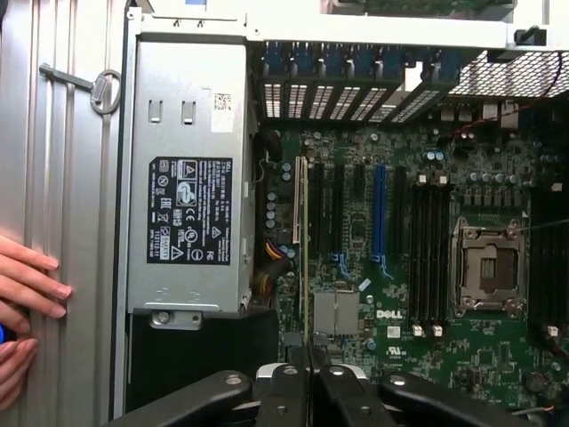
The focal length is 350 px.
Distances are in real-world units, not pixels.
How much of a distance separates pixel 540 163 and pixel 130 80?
0.391 meters

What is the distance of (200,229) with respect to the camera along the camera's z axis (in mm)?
210

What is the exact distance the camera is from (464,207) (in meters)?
0.358

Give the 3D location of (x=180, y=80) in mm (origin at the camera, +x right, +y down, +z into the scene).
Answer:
(-62, -83, 210)

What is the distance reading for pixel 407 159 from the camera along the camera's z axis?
0.359 meters

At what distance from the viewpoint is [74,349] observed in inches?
14.61

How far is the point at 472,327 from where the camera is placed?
35.7cm

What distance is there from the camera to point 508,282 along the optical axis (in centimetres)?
35.5

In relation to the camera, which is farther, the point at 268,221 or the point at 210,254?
the point at 268,221

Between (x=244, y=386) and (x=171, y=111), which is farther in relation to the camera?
(x=171, y=111)

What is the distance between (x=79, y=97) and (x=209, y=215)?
0.271 metres

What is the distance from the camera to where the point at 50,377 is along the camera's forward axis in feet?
1.211

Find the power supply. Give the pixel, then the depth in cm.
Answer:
(188, 231), 21.0 cm

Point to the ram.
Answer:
(304, 268)

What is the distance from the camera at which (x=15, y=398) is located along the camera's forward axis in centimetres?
36.0

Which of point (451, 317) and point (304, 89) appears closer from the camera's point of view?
point (304, 89)

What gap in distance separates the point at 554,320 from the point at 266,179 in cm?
32.6

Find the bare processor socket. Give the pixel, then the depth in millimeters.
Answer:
[488, 268], 356 millimeters

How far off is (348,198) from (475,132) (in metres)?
0.149

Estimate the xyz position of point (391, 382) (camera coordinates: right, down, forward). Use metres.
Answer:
(0.028, 0.043, 0.090)
